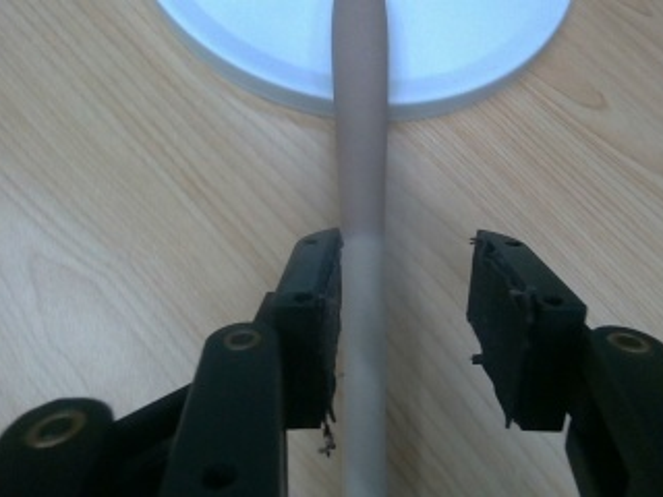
How far off is the spot at (114, 266) from whoever took this picture? A rough figure will do.
17 centimetres or so.

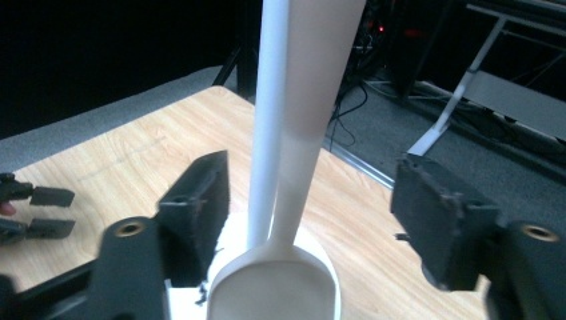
How far off is the spot at (46, 87) from whoever took this picture? A rough figure will do.
110 centimetres or so.

